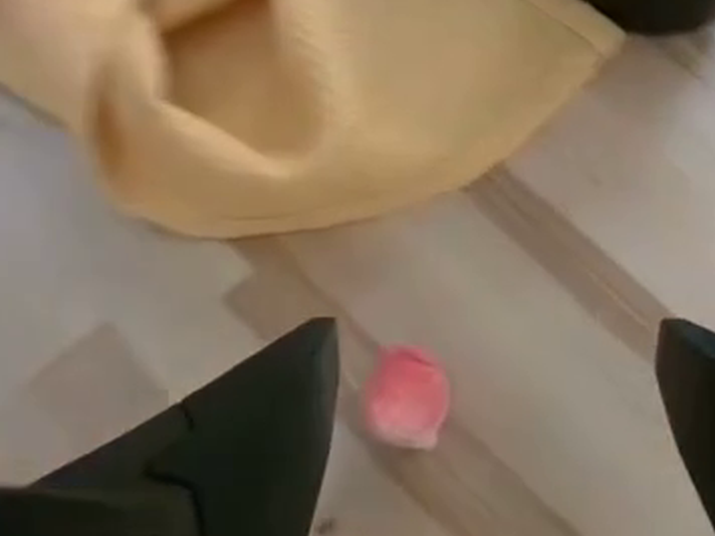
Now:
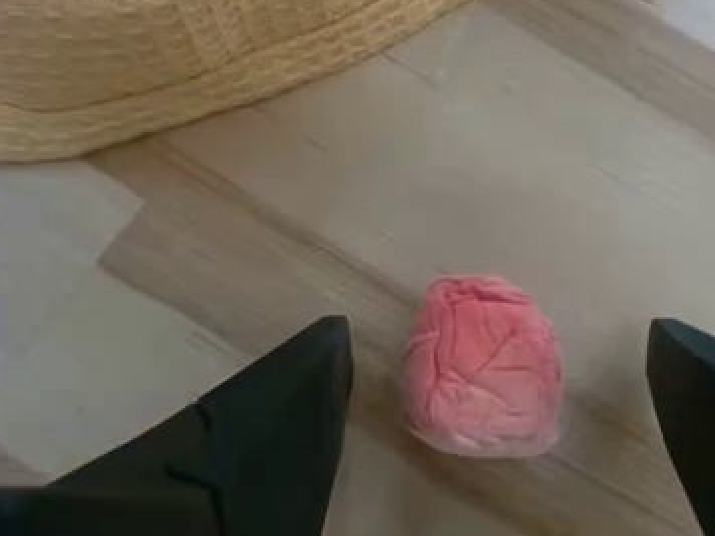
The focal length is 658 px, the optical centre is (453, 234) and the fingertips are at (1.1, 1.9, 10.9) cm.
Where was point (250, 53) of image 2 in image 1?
[324, 206]
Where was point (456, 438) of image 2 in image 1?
[382, 430]
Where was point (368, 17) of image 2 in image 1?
[391, 195]
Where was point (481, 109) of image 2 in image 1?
[447, 254]
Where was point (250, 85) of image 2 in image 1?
[320, 221]
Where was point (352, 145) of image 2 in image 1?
[371, 261]
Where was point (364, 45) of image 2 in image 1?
[388, 208]
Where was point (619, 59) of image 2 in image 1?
[536, 240]
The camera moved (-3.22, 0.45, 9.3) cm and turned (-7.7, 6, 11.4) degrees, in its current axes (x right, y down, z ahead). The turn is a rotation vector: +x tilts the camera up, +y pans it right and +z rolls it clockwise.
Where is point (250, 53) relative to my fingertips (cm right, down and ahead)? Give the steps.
Match in image 1: (324, 206)
Lens distortion: small
Corrected for the turn = (324, 206) rotated by (7.7, -6, -11.4) degrees = (237, 149)
Parallax in y = 149 − 53 = 96 px
Pixels from centre = 149 − 234 = -85 px
Depth = (focal length × move down − pixels from centre × move ahead) / parallax = (658 × 0.45 − (-85) × 9.3) / 96 = (296.1 − (-790.5)) / 96 = 1086.6 / 96 = 11.3 cm
Right of the camera = (x − centre x) × depth / focal length = (250 − 453) × 11.3 / 658 = -3.5 cm
Down from the camera = (y − centre y) × depth / focal length = (53 − 234) × 11.3 / 658 = -3.1 cm
Offset = (right, down, depth) − fingertips = (-3.5, -3.1, 11.3) − (1.1, 1.9, 10.9) = (-4.6, -5.0, 0.4) cm
Between the fingers? no
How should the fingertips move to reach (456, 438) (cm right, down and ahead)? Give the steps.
Match in image 1: (382, 430)
Lens distortion: small
Corrected for the turn = (382, 430) rotated by (7.7, -6, -11.4) degrees = (346, 356)
Parallax in x = 346 − 456 = -110 px
Pixels from centre = 346 − 453 = -107 px
Depth = (focal length × move right − pixels from centre × move ahead) / parallax = (658 × (-3.22) − (-107) × 9.3) / (-110) = (-2118.76 − (-995.1)) / (-110) = -1123.66 / (-110) = 10.2 cm
Right of the camera = (x − centre x) × depth / focal length = (456 − 453) × 10.2 / 658 = 0.0 cm
Down from the camera = (y − centre y) × depth / focal length = (438 − 234) × 10.2 / 658 = 3.2 cm
Offset = (right, down, depth) − fingertips = (0.0, 3.2, 10.2) − (1.1, 1.9, 10.9) = (-1.1, 1.3, -0.7) cm
Between the fingers? yes
